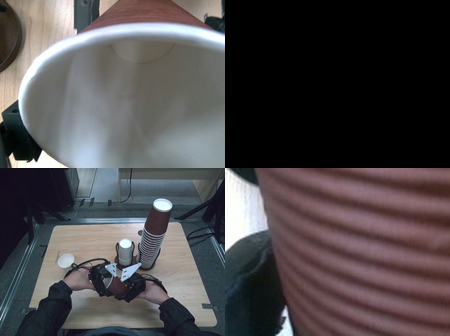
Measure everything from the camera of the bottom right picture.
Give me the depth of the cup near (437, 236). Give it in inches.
1.9 in.
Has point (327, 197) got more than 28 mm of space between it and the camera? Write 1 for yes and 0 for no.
1
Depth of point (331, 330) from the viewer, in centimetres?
The camera is 6.3 cm from point (331, 330).
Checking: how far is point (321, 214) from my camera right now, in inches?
2.1 in from the camera.
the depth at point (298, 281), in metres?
The depth is 0.064 m.
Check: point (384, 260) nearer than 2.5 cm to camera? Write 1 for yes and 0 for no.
0
